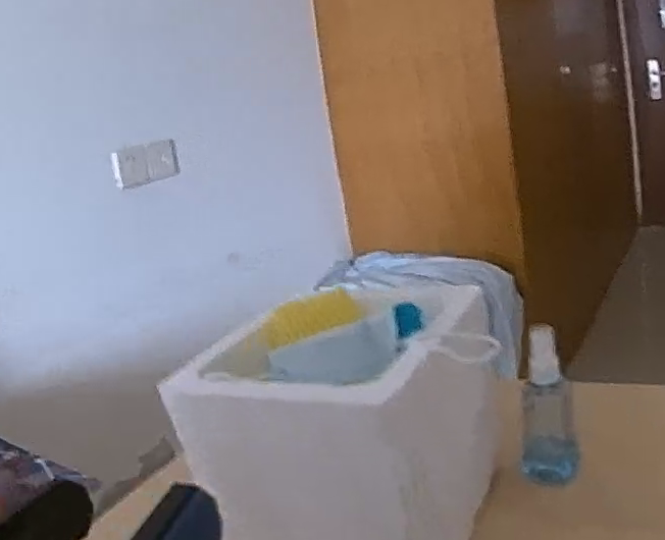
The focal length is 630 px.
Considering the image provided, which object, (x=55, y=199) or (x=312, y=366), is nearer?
(x=312, y=366)

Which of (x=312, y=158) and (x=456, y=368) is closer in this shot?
(x=456, y=368)

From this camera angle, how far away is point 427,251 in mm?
1895

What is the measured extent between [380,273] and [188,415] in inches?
58.26

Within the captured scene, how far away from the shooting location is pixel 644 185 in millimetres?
3638

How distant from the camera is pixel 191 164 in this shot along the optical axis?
1.482 metres

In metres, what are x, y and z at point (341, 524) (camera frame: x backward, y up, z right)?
(-0.351, -0.150, 0.000)

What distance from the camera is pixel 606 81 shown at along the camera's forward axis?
9.298ft

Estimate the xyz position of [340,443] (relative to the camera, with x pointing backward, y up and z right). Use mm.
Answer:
(-327, -93, 2)

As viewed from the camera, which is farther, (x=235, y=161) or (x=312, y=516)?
(x=235, y=161)

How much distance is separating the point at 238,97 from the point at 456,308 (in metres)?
1.333

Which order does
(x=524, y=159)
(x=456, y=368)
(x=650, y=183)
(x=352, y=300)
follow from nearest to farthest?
1. (x=456, y=368)
2. (x=352, y=300)
3. (x=524, y=159)
4. (x=650, y=183)

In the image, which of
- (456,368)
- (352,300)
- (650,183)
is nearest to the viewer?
(456,368)

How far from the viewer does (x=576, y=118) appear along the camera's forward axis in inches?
90.44

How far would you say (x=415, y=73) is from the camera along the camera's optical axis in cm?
173.9

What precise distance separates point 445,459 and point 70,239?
1058mm

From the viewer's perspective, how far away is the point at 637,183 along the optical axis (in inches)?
143.81

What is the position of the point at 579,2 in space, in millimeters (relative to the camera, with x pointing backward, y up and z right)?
(-2407, 1200, 1020)

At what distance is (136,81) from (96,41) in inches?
5.50

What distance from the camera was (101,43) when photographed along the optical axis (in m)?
1.249

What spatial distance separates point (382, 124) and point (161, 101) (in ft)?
2.339

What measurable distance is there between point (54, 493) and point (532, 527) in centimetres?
35.7

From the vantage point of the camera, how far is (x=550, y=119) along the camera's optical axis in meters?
1.963
